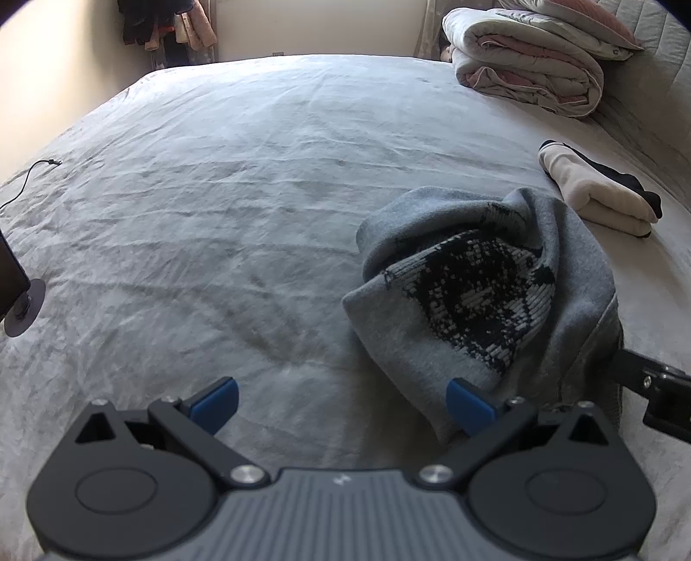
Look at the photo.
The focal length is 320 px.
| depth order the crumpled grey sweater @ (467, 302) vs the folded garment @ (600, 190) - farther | The folded garment |
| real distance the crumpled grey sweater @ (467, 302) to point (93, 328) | 28.4 centimeters |
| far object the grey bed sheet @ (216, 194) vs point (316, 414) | The grey bed sheet @ (216, 194) |
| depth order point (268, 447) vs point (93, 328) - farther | Point (93, 328) |
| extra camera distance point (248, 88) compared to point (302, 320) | 38.3 centimeters |
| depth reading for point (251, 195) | 32.3 centimeters |
